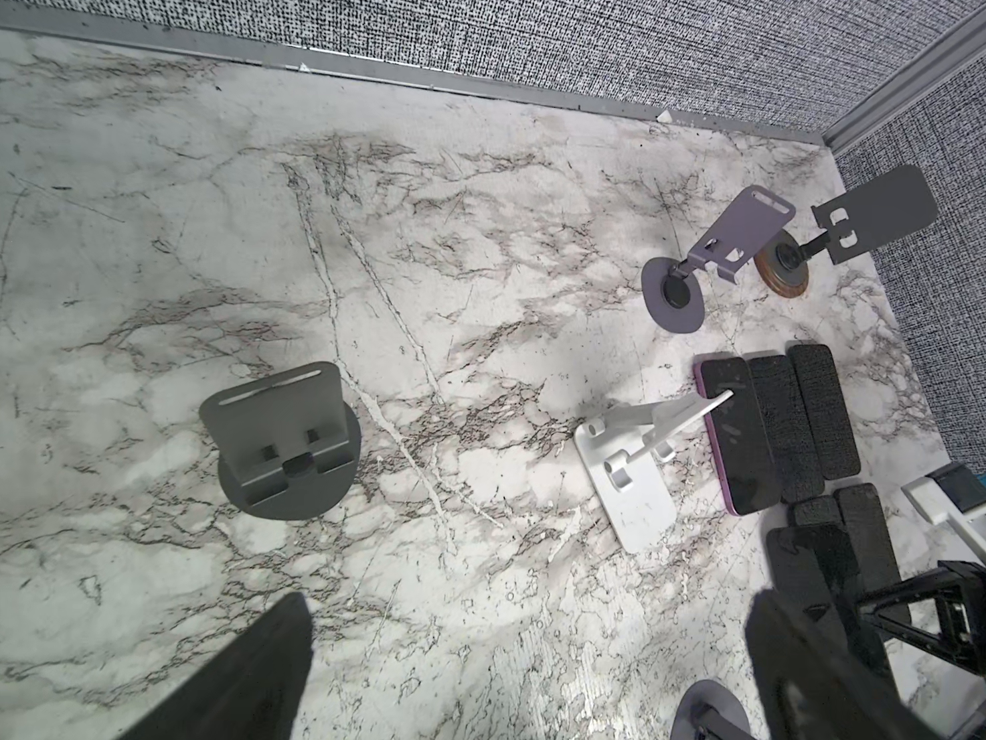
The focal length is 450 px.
How far forward along the gripper's axis does the purple-edged phone sit relative to the gripper's fingertips? I need it in metres. A rough figure will do. Tell me briefly.

0.32 m more.

How far do I shift left or right to line up with the purple-edged phone? I need it in metres. A rough figure will do. Tell me briefly.

Roughly 0.21 m to the right.

